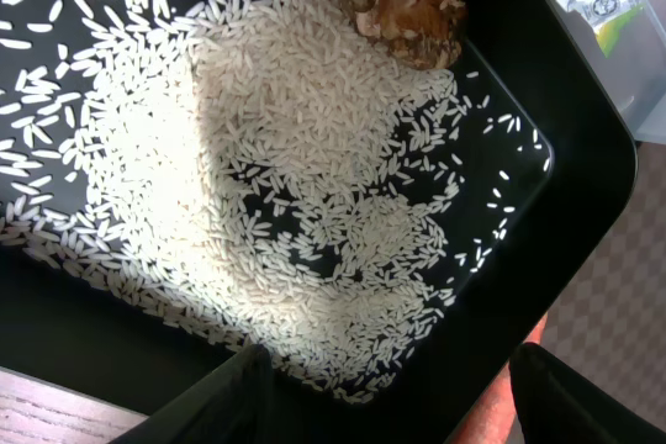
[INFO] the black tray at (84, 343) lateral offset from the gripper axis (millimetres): 95 to the left
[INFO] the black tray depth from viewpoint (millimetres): 124
